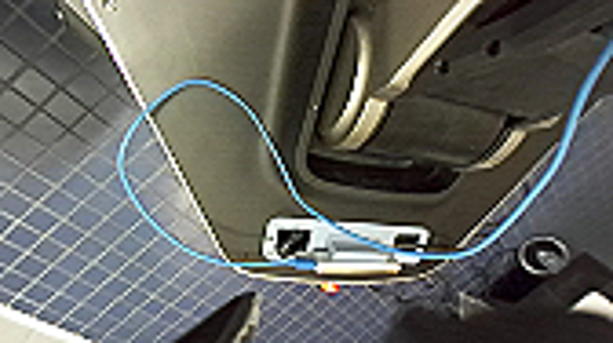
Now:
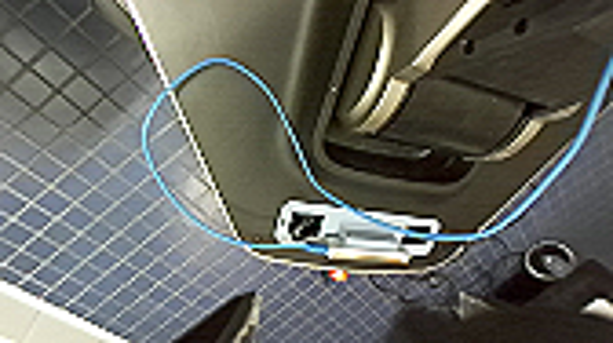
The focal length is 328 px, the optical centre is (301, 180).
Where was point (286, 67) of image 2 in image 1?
[265, 84]
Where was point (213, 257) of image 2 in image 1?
[206, 267]
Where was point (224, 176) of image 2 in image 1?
[207, 196]
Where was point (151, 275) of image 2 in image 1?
[144, 288]
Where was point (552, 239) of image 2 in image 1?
[545, 235]
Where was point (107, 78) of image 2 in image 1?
[89, 93]
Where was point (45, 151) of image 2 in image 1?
[30, 169]
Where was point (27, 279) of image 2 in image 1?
[17, 297]
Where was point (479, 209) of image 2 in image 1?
[466, 217]
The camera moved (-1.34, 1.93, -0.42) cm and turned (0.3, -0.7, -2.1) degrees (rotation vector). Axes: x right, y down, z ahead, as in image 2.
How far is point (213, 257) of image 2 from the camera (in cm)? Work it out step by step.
Match in image 1: (206, 267)
Lens distortion: small
Without the rotation = (206, 267) rotated by (-0.3, 0.7, 2.1) degrees = (207, 265)
Disparity in y = 265 − 257 = 8 px, too small to triangulate
Estimated depth ≈ 84.8 cm
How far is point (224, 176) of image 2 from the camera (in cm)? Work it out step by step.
Match in image 1: (207, 196)
Lens distortion: small
Without the rotation = (207, 196) rotated by (-0.3, 0.7, 2.1) degrees = (211, 194)
Disparity in y = 194 − 176 = 18 px
Pixels from centre = 194 − 180 = 14 px
Depth = (focal length × move down − pixels from centre × move ahead) ÷ disparity = (328 × 1.93 − 14 × (-0.42)) ÷ 18 = (633.04 − (-5.88)) ÷ 18 = 638.92 ÷ 18 = 35.5 cm
